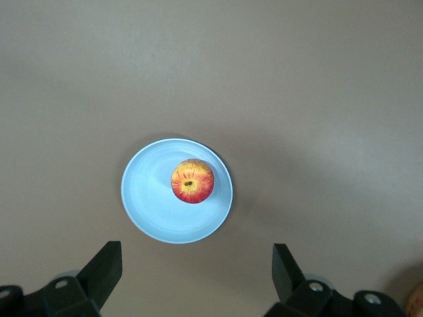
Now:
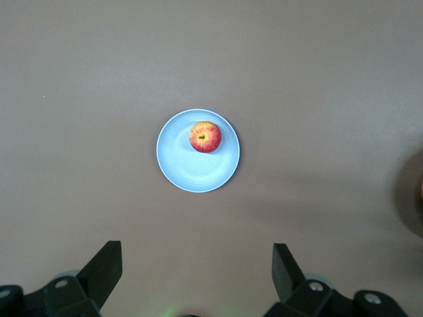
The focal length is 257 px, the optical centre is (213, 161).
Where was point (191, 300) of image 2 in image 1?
out of view
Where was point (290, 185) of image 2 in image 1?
hidden
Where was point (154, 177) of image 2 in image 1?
[111, 207]
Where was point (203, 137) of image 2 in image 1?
[191, 183]
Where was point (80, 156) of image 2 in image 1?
[12, 154]
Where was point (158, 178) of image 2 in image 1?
[116, 209]
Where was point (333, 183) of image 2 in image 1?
[325, 264]
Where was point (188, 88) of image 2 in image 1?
[185, 106]
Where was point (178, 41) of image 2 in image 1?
[188, 39]
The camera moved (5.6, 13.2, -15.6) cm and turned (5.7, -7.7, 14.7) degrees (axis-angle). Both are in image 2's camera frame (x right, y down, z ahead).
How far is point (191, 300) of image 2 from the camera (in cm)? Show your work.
In image 1: out of view, so can't triangulate
Estimated depth ≈ 68.9 cm
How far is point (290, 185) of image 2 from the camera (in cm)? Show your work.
In image 1: hidden, so can't triangulate
Estimated depth ≈ 62.6 cm
